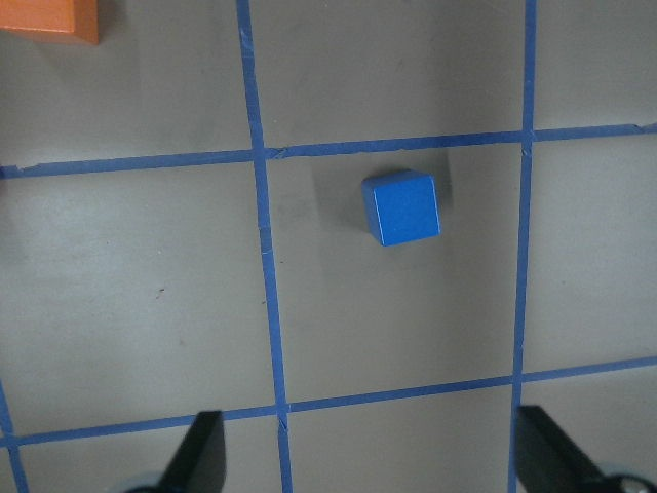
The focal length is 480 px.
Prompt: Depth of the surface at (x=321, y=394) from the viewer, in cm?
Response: ~45.9 cm

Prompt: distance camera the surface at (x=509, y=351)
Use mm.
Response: ~474 mm

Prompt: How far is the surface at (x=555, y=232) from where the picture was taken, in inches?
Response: ~17.7 in

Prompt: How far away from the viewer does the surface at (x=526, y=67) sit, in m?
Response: ~0.410 m

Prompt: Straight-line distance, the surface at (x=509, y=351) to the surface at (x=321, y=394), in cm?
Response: ~19.1 cm

